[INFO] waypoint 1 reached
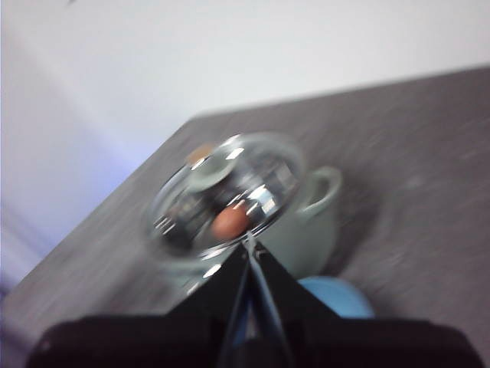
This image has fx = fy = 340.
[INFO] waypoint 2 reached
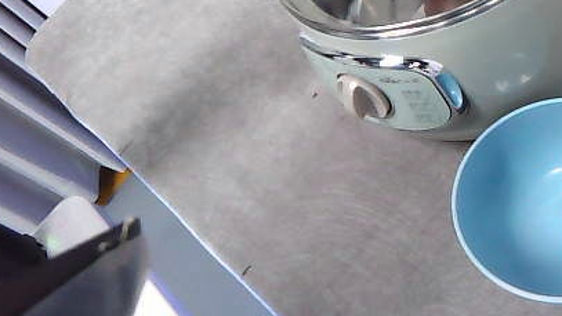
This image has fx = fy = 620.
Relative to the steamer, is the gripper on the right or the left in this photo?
left

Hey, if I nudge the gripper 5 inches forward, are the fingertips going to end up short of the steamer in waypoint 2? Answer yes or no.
yes

